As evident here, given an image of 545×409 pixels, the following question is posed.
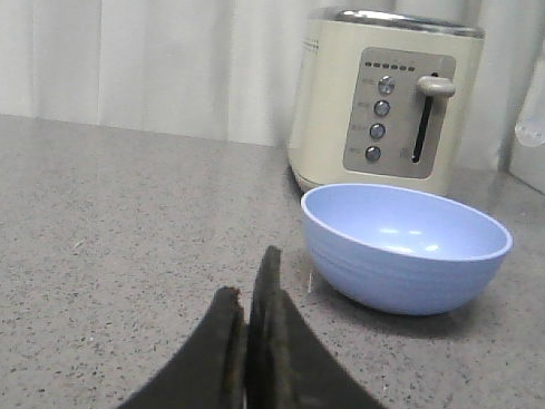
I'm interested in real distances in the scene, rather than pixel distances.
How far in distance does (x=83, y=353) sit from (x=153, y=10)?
554 millimetres

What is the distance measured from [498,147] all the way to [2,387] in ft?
2.356

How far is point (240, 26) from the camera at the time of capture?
0.727 m

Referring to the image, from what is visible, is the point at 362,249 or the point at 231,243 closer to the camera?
the point at 362,249

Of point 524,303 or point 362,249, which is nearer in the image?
point 362,249

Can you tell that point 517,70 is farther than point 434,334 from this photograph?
Yes

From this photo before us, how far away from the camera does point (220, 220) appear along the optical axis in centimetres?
47.1

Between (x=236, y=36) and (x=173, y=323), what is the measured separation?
1.686 ft

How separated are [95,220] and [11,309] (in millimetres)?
146

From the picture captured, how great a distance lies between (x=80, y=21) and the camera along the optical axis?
71.3cm

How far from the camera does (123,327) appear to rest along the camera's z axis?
0.298 meters

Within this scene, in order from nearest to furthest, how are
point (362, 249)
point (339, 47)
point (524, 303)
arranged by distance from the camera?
point (362, 249), point (524, 303), point (339, 47)

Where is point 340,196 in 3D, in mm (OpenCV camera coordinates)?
(51, -6, 411)

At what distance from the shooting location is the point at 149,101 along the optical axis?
753mm

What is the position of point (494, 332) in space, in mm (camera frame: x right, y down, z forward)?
(138, 80, 346)

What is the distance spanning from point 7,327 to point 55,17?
21.44 inches

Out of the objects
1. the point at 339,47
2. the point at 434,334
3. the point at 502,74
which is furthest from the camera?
the point at 502,74

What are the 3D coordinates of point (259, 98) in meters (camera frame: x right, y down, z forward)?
(-0.019, -0.147, 0.759)

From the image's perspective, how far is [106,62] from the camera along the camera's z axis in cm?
73.2

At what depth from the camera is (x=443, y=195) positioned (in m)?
0.530

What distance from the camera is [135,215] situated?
45.8 centimetres

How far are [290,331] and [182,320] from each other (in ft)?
0.751

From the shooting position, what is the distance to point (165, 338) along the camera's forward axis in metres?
0.292
